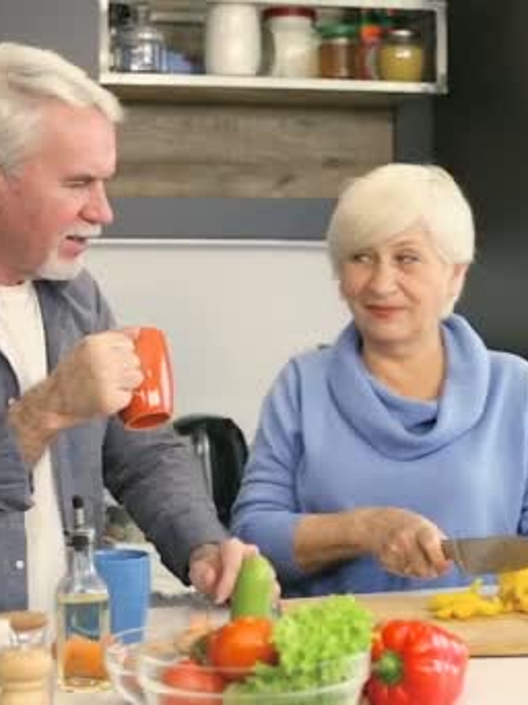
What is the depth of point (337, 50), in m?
3.65
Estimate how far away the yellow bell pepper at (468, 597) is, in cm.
203.1
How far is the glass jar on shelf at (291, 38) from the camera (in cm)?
360.0
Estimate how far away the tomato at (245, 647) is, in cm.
148.9
